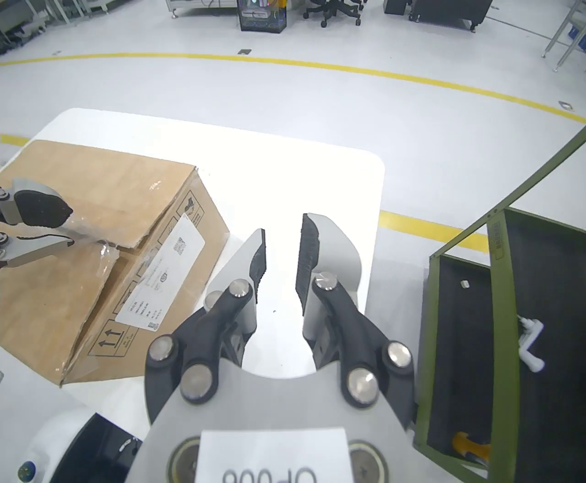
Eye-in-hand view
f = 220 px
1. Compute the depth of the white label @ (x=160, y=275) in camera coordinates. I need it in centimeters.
24.7
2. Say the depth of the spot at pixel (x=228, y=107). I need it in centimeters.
161.8
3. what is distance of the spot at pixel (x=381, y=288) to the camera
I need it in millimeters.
926
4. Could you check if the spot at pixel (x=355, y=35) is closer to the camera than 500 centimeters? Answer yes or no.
Yes
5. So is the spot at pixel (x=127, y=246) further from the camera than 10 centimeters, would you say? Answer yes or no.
Yes
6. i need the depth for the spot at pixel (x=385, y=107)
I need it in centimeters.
153.4
